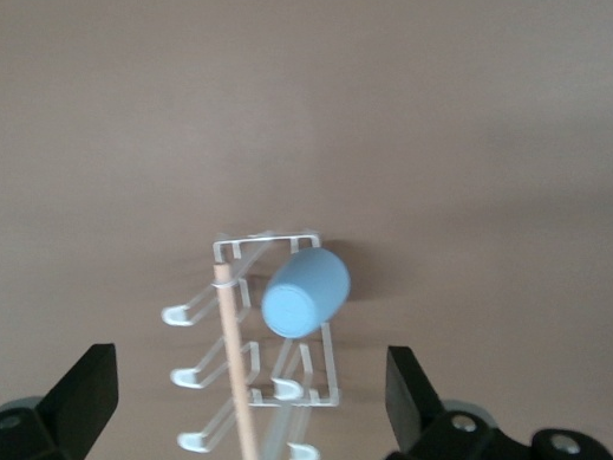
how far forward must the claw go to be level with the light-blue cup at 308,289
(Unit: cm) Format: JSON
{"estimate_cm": 25.8}
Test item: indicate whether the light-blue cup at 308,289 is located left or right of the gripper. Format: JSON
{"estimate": "right"}
